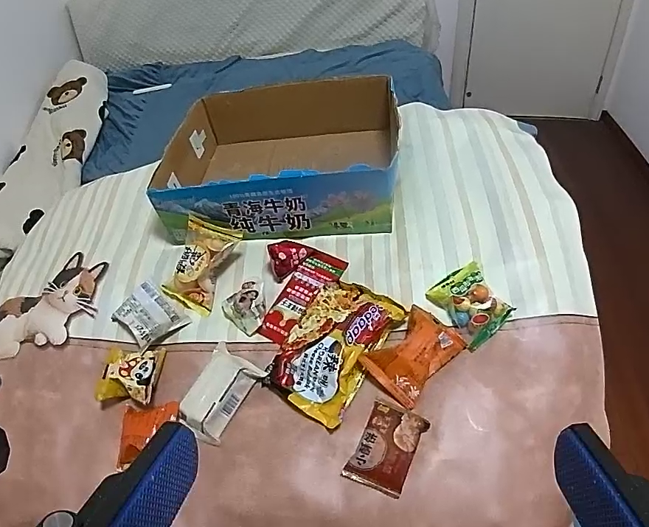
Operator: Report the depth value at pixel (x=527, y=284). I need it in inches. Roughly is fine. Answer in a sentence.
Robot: The range from the camera to pixel (x=527, y=284) is 20 inches.
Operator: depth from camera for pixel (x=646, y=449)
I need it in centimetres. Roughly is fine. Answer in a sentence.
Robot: The estimated depth of pixel (x=646, y=449) from the camera is 102 centimetres.
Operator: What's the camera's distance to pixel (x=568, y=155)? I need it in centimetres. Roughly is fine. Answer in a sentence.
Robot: Pixel (x=568, y=155) appears at a camera distance of 189 centimetres.
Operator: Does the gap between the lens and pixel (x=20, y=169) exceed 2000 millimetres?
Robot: no
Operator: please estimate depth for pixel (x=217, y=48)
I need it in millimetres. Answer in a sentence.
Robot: Pixel (x=217, y=48) appears at a camera distance of 1704 millimetres.
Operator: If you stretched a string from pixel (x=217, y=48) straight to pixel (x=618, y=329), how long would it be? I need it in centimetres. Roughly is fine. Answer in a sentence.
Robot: Pixel (x=217, y=48) and pixel (x=618, y=329) sit about 186 centimetres from each other.
